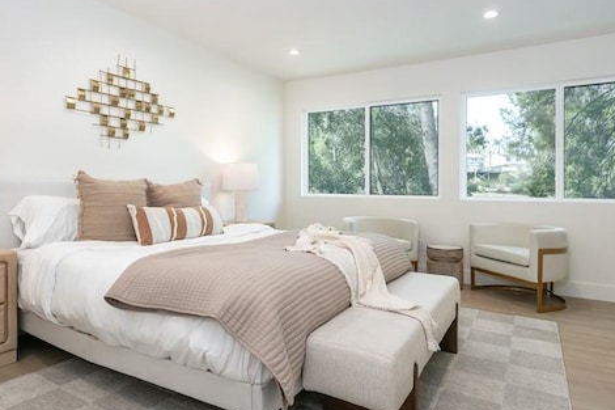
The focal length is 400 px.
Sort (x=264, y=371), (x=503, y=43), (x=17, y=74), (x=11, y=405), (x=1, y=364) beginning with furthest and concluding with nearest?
(x=503, y=43) → (x=17, y=74) → (x=1, y=364) → (x=11, y=405) → (x=264, y=371)

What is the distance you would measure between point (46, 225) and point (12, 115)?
841 mm

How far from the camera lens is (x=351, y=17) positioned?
356cm

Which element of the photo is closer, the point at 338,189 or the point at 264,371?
the point at 264,371

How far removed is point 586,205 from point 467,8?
7.57 ft

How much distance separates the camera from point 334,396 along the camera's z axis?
160 centimetres

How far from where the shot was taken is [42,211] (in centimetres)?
258

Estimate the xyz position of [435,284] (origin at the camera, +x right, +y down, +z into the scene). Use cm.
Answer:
(81, 52, 261)

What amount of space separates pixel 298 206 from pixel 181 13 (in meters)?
3.01

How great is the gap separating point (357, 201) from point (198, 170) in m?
2.15

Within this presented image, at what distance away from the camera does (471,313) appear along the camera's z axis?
356cm

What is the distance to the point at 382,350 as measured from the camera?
5.15ft

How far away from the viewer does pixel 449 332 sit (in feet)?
8.74

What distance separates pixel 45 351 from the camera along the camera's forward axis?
97.9 inches

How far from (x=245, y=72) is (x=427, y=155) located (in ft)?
8.09

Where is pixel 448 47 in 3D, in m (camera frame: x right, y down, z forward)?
(1.48, -1.66, 4.37)

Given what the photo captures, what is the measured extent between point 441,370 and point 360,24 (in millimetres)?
2945

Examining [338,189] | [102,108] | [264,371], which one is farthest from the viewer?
[338,189]

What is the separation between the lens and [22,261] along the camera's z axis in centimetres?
234

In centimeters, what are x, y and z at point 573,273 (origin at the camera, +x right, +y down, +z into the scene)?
(269, 70, 422)

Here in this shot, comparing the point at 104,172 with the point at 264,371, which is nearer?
the point at 264,371

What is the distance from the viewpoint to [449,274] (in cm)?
433

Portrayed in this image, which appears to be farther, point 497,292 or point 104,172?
point 497,292
